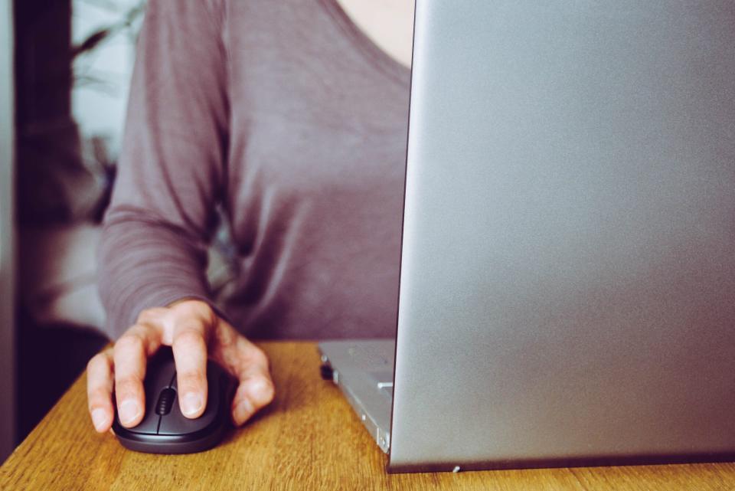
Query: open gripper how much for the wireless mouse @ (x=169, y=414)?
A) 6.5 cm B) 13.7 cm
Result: A
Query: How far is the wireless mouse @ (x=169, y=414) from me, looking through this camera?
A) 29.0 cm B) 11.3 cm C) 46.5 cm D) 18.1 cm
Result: C
